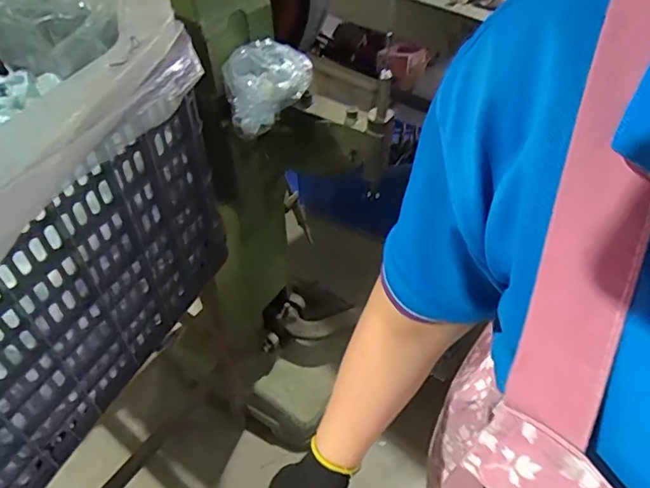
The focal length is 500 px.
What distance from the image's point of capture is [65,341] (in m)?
0.574

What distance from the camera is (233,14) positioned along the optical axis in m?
0.762

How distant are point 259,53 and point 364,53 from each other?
1.904 metres

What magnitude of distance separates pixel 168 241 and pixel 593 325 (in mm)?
611

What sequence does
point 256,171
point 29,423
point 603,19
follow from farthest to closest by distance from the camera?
point 256,171 → point 29,423 → point 603,19

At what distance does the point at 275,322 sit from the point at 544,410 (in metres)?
1.220

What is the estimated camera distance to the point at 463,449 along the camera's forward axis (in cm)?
52.1

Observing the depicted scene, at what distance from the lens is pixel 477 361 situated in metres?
0.511

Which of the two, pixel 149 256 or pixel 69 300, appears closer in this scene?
pixel 69 300

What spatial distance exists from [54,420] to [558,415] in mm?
604

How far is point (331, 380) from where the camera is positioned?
1372 millimetres

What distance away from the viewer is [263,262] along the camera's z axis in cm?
130.4

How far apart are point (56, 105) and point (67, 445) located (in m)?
0.463

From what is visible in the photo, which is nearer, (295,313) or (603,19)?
(603,19)

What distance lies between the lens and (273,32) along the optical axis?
2.880ft

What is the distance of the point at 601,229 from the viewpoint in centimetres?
18.8

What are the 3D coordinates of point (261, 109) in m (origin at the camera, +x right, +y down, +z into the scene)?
(-0.101, -0.212, 0.791)

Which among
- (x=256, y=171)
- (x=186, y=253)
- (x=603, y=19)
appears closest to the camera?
(x=603, y=19)

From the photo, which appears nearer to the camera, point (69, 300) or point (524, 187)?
point (524, 187)

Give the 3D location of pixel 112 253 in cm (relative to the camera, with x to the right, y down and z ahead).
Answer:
(-25.4, 1.2, 60.1)

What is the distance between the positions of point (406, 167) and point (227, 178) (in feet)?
2.808

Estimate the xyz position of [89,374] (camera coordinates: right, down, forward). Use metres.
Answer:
(-0.301, 0.167, 0.641)

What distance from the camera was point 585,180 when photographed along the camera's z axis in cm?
19.1
